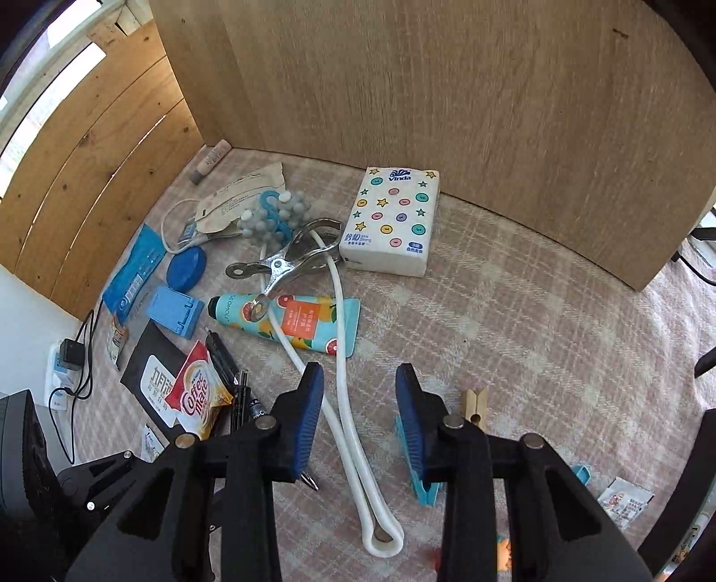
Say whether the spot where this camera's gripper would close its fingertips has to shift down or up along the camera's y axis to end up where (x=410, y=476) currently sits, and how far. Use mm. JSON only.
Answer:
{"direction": "down", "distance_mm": 64}

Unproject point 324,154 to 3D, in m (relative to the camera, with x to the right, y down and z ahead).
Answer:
(-0.032, -0.133, 0.230)

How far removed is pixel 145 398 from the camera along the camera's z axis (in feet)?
0.602

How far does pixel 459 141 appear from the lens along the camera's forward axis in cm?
14.5

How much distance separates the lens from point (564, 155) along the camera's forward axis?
0.347ft

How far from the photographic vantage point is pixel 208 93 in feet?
0.753

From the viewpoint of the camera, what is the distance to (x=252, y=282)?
0.207 m

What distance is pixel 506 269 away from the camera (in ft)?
0.521

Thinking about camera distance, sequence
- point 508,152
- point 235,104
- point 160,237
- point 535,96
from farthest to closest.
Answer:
1. point 160,237
2. point 235,104
3. point 508,152
4. point 535,96

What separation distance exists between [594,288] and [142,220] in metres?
0.542

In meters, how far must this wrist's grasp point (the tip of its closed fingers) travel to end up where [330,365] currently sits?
0.042

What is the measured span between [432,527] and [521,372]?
10.5 cm

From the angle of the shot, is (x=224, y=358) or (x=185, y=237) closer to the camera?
(x=224, y=358)

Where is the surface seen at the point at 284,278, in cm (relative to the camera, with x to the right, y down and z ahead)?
(-4.7, -1.2, 17.0)

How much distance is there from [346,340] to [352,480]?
0.278 feet

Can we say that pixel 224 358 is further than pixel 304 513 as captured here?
Yes

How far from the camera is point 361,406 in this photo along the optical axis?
6.01 inches

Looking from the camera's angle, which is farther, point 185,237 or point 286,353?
point 185,237

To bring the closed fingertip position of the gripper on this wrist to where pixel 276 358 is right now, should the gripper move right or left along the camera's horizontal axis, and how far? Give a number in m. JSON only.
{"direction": "left", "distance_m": 0.057}

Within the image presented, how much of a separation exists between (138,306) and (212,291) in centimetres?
12.5

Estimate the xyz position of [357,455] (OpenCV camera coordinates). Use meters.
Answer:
(-0.001, 0.086, 0.132)

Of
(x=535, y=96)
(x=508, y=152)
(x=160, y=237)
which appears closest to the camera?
(x=535, y=96)

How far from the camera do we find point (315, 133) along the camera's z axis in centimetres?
21.1

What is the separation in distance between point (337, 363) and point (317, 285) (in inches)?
2.34

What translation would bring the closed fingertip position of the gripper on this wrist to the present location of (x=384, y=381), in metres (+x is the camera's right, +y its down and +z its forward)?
(0.014, 0.012, 0.026)

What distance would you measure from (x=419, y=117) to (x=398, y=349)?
0.148 metres

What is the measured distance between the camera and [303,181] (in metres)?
0.236
